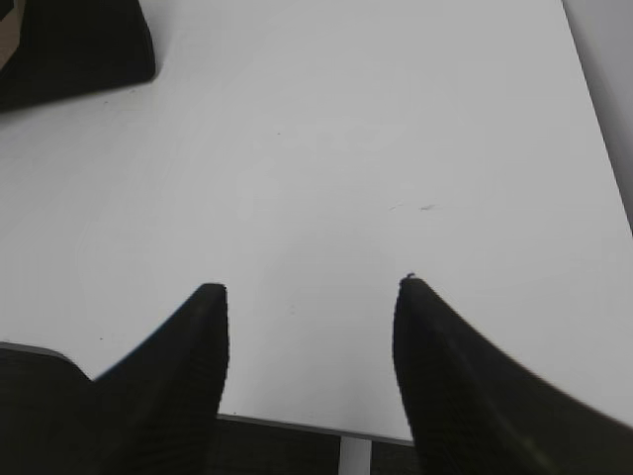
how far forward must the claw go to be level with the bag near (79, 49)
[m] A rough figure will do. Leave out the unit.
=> 0.31
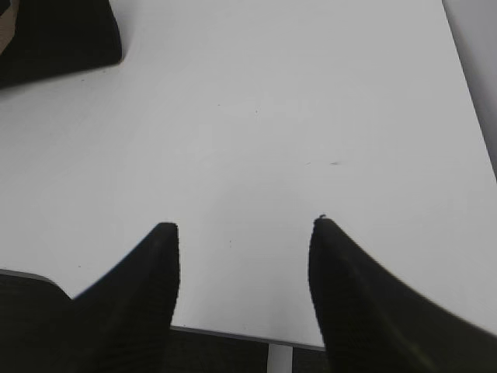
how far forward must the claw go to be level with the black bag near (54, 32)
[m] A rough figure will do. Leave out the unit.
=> 0.30
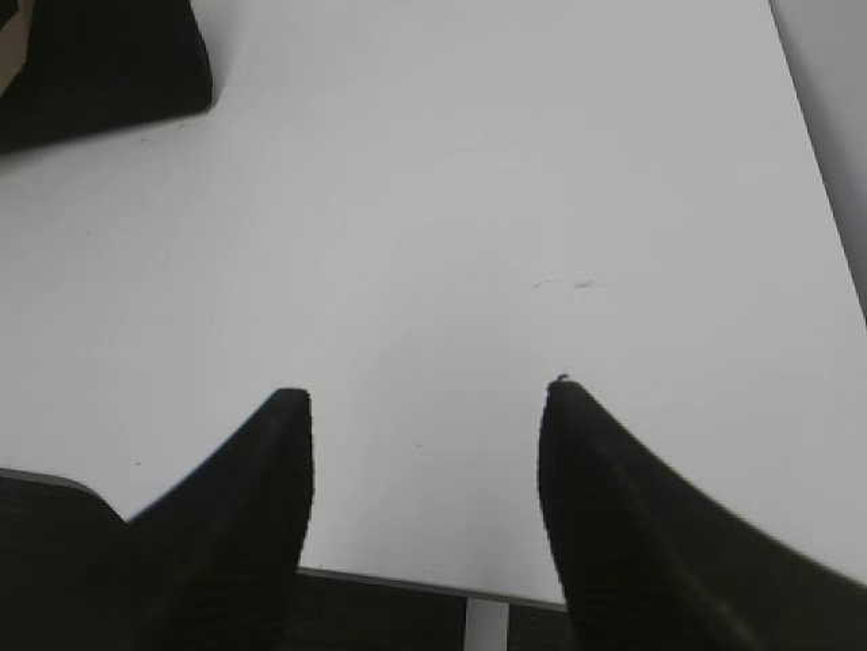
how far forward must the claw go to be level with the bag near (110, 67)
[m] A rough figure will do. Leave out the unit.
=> 0.31
